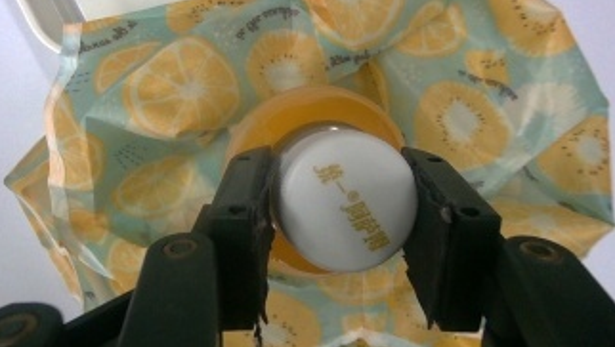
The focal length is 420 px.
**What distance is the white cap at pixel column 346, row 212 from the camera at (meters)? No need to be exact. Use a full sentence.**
The distance between the lens and the white cap at pixel column 346, row 212 is 0.09 m.

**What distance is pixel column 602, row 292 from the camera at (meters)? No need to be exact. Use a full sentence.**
The distance between the lens and pixel column 602, row 292 is 0.06 m.

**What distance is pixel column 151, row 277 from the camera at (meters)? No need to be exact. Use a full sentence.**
The distance between the lens and pixel column 151, row 277 is 0.06 m.

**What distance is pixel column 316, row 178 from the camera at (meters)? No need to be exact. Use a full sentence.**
The distance between the lens and pixel column 316, row 178 is 0.09 m.

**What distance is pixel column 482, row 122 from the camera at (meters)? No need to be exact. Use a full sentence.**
The distance between the lens and pixel column 482, row 122 is 0.20 m.

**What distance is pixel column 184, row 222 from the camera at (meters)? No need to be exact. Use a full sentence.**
The distance between the lens and pixel column 184, row 222 is 0.24 m.

